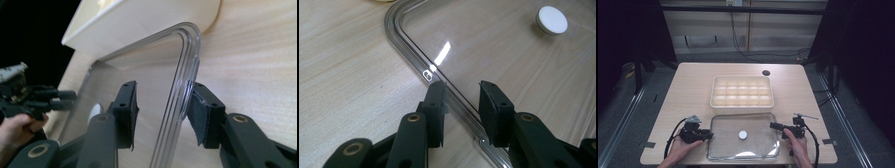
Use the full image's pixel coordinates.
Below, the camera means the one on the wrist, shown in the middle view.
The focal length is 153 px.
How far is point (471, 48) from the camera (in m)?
0.142
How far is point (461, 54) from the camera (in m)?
0.137
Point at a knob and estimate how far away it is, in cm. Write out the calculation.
Pixel: (552, 20)
Edge pixels: (538, 11), (565, 30)
Apparent span = sqrt((565 - 538)^2 + (30 - 11)^2) = 33 px
Real span ≈ 3.6 cm
Depth = focal length * real span / apparent span = 153 * 3.6 / 33 = 16.7 cm
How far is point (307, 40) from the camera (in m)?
0.105
